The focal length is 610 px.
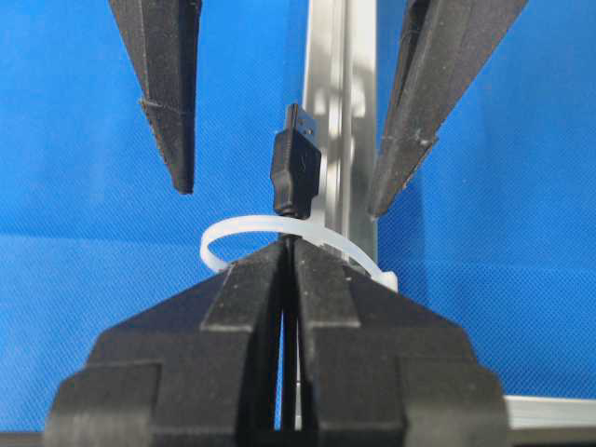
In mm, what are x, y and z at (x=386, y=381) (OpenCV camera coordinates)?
(10, 17, 68)

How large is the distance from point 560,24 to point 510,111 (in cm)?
6.2

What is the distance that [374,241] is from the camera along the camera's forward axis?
220 millimetres

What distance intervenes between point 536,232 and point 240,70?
0.152 meters

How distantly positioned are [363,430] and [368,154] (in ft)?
0.605

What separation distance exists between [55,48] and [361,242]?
0.601 feet

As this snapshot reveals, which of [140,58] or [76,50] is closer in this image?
[140,58]

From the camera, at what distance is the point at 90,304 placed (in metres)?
0.235

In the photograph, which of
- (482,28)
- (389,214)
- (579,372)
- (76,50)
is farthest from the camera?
(76,50)

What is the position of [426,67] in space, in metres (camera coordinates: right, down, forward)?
(0.026, -0.032, 0.117)

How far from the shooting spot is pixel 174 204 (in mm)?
256

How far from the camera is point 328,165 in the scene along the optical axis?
0.238 meters

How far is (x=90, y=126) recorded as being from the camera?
0.896ft

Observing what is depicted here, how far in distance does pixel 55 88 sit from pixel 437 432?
10.57 inches

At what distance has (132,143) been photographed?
0.269 meters

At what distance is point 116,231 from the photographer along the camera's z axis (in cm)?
25.0

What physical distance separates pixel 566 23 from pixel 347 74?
0.417ft

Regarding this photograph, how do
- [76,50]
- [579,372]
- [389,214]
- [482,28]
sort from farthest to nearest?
[76,50] → [389,214] → [579,372] → [482,28]

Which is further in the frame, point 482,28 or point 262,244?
point 262,244

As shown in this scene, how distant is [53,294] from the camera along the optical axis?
0.237 metres

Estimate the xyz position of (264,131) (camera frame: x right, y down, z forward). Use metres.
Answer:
(-0.014, -0.045, 0.273)

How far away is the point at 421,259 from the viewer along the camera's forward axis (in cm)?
24.5

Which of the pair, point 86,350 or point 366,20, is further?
point 366,20
